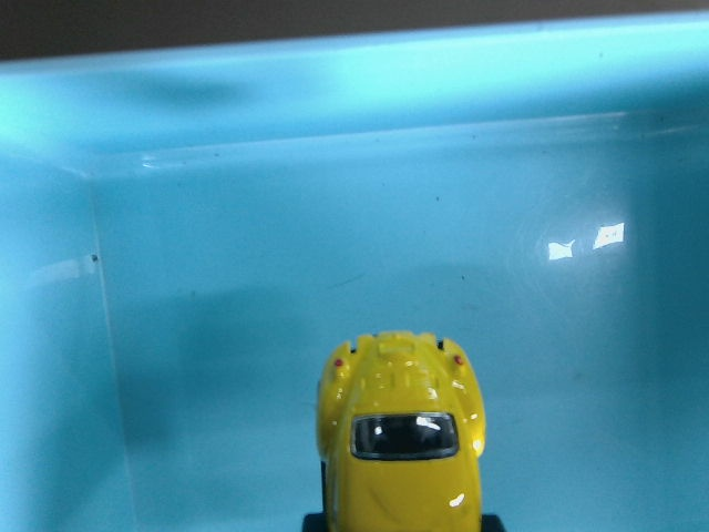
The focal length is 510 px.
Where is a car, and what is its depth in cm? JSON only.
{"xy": [400, 398], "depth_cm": 13.5}
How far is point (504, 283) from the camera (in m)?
0.248
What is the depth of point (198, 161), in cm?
23.5
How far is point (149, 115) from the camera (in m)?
0.191
